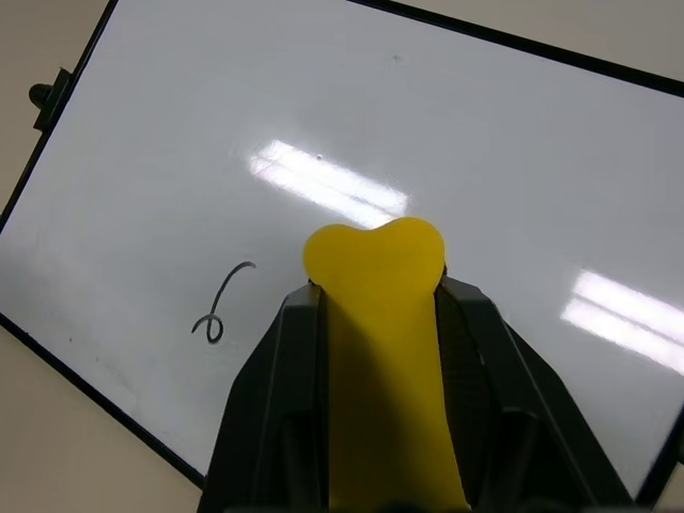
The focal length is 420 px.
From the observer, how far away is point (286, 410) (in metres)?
0.061

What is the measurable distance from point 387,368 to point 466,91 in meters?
0.117

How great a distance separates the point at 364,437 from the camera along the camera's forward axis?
86mm

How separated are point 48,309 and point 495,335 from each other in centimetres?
21.0

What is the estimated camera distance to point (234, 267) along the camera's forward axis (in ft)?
0.562

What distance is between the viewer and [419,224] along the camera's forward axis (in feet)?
0.320

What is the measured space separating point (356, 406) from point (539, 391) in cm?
3.8

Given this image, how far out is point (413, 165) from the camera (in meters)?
0.157

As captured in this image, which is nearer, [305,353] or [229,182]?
[305,353]

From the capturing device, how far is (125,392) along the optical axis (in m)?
0.181

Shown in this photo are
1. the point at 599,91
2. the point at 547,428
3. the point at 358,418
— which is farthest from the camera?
the point at 599,91

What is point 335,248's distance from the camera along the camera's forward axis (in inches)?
3.79

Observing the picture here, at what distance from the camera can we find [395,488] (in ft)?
0.274

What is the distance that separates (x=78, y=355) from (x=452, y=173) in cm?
18.2

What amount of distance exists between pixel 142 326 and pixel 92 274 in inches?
1.54

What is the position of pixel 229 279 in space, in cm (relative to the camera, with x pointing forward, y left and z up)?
(17.2, 4.3, -0.9)

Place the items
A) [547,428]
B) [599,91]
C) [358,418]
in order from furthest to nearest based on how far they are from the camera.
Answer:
1. [599,91]
2. [358,418]
3. [547,428]

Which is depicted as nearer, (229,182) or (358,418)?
(358,418)

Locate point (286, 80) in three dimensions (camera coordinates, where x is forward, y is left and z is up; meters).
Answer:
(0.178, 0.021, 0.075)

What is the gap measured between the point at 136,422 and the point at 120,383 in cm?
1.9

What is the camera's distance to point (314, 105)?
172mm

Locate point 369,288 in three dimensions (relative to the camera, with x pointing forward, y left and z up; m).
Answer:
(0.093, -0.007, -0.007)

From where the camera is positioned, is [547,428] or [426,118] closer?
[547,428]
